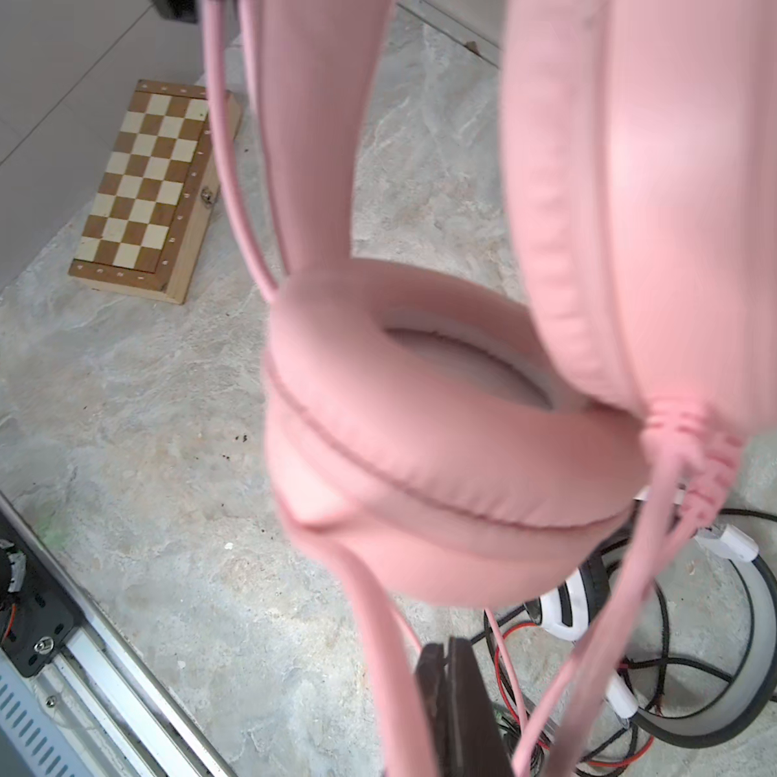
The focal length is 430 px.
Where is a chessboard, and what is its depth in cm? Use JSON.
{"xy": [136, 254], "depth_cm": 47.7}
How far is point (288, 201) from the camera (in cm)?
14.2
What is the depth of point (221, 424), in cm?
46.6
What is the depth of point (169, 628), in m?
0.434
